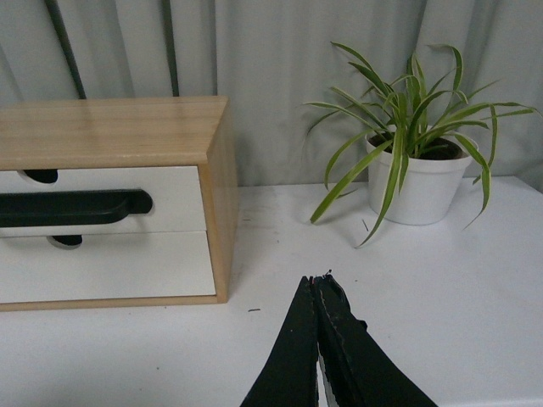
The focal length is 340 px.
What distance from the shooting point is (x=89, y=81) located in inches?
22.37

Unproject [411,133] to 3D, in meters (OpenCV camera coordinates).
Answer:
(0.224, -0.118, 0.537)

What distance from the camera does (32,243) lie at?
0.38 meters

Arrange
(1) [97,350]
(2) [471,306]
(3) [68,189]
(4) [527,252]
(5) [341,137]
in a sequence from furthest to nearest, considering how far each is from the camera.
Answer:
(5) [341,137] > (4) [527,252] > (2) [471,306] > (1) [97,350] > (3) [68,189]

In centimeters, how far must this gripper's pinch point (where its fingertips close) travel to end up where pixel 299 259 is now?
41.7

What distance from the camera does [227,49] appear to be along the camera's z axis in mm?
552

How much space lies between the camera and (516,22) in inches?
20.84

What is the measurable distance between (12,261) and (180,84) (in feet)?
1.19

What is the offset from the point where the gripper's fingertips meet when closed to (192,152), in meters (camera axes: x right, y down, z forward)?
(-0.086, -0.077, 0.232)

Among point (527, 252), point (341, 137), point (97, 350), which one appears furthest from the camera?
point (341, 137)

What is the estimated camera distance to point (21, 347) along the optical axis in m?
0.39

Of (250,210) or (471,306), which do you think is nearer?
(471,306)

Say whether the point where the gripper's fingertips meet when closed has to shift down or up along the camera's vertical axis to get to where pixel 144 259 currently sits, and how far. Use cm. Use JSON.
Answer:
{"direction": "down", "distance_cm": 3.9}

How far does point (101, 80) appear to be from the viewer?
57.1 cm

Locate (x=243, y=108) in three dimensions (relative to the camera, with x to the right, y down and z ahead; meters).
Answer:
(-0.051, -0.181, 0.618)

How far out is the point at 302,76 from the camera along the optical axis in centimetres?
58.7

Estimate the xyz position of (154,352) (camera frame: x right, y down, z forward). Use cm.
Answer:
(-13.2, 16.4, 38.0)

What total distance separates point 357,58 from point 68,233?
50.7 cm

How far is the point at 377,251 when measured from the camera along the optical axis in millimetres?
523

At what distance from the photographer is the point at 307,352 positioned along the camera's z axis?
69 millimetres

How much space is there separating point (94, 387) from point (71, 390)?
2.3 centimetres

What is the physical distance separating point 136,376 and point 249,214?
0.34m

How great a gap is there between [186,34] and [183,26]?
0.01 meters

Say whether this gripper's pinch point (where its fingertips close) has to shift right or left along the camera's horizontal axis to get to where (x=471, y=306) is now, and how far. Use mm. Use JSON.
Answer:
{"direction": "right", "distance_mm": 244}

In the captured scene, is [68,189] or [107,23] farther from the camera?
[107,23]

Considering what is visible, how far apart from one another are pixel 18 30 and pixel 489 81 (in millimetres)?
777

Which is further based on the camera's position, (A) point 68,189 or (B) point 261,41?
(B) point 261,41
